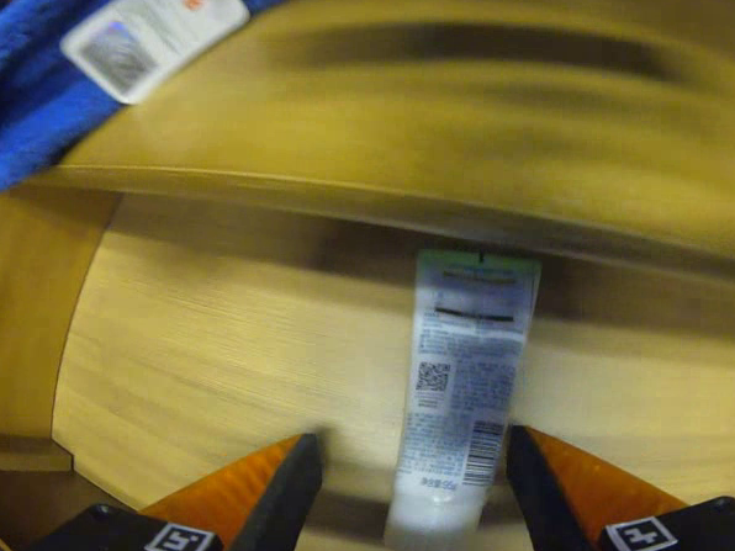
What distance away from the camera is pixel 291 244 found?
0.584 ft

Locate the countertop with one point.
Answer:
(503, 121)

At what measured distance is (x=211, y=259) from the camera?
0.18 m

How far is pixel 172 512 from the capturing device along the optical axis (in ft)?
0.27

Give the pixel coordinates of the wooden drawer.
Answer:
[10, 318]

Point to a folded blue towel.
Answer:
(109, 22)

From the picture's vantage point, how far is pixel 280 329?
171mm

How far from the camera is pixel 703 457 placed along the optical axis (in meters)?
0.12

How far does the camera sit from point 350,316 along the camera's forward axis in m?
0.17

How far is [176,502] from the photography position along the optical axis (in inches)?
3.49
